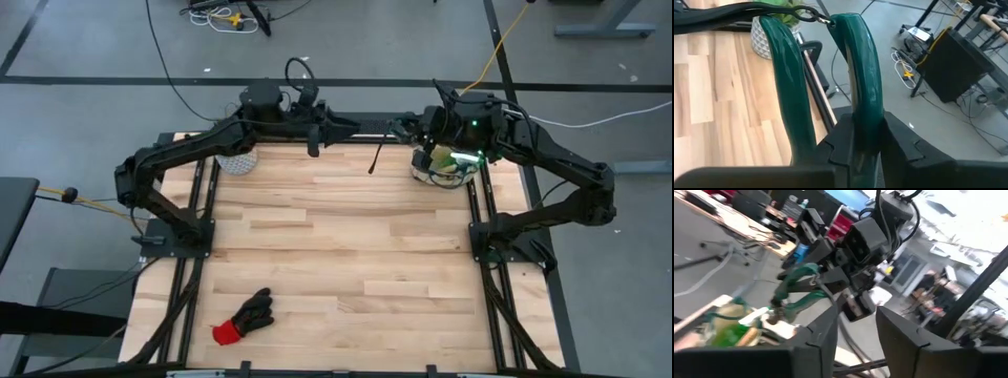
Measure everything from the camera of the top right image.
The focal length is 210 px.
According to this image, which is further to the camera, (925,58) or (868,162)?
(925,58)

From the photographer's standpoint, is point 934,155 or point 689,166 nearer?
point 934,155

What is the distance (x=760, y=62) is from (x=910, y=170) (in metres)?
0.63

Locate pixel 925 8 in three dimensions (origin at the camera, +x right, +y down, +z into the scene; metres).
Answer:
(1.686, -1.698, 4.145)

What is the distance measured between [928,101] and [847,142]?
94.49 inches

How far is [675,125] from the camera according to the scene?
0.44 metres

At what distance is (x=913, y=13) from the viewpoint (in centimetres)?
372.9

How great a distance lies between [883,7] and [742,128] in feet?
11.18

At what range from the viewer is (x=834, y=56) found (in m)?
2.18

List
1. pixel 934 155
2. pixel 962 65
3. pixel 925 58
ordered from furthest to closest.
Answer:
1. pixel 925 58
2. pixel 962 65
3. pixel 934 155

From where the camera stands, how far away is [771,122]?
1.722ft

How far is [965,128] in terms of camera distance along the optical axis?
7.331 ft

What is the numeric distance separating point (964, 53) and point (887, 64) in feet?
2.56

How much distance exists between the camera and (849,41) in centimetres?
8.6

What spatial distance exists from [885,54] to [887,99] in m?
0.74

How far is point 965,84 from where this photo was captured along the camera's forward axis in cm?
214.2

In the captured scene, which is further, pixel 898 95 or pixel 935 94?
pixel 935 94

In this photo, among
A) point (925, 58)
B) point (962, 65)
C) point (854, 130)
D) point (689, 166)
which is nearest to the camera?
point (854, 130)

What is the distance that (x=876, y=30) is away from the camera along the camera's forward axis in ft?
9.33

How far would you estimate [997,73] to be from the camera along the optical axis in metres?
2.08

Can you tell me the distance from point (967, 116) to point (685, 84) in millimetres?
2615

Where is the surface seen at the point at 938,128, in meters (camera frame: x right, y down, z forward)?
(0.962, 0.341, 2.076)

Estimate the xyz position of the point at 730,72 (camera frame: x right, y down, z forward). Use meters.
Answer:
(-0.292, -0.056, 0.566)
